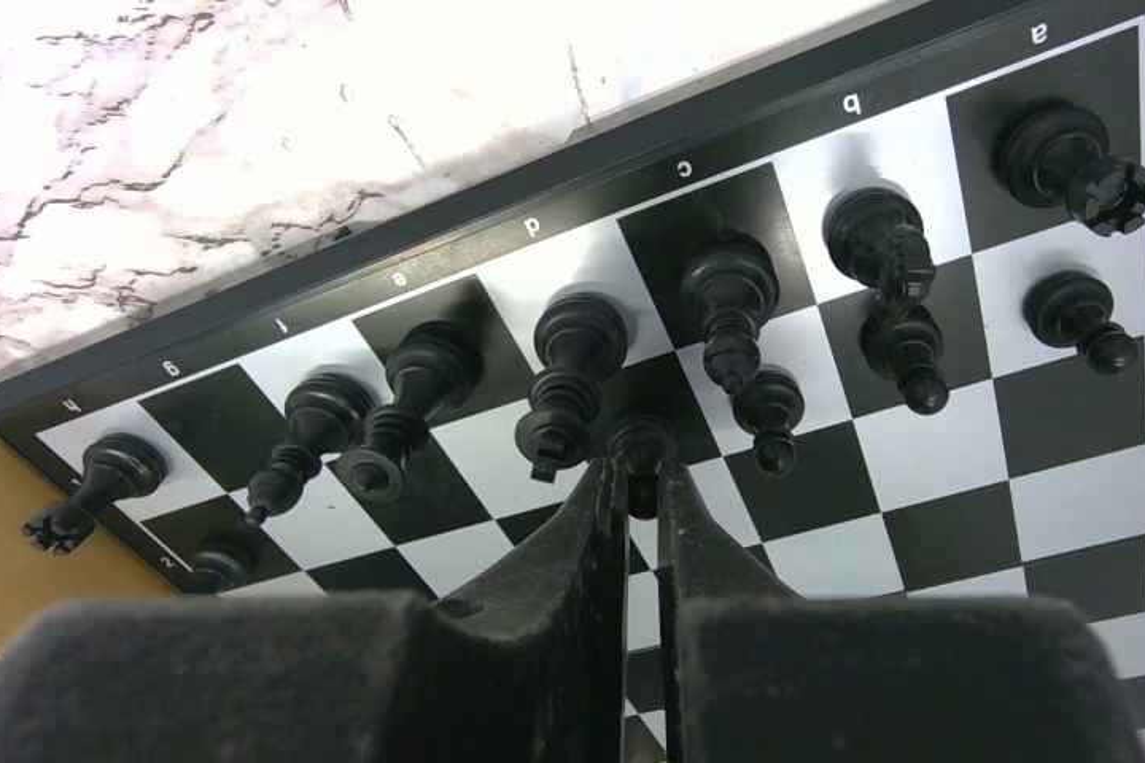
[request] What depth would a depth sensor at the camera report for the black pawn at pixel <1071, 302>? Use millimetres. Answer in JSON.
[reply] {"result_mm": 135}
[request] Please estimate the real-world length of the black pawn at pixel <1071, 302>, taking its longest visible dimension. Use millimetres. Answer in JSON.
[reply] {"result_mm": 23}
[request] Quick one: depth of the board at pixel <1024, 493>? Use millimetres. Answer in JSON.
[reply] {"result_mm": 171}
